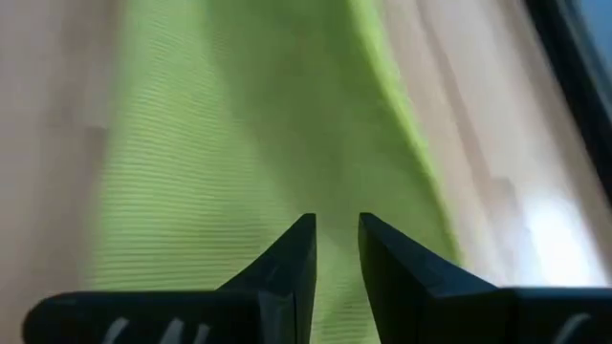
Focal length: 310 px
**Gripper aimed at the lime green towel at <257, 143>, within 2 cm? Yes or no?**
No.

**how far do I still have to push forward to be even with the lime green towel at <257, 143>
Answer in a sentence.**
Only counting the approach direction, the lime green towel at <257, 143> is forward of the fingertip plane by 4.8 cm.

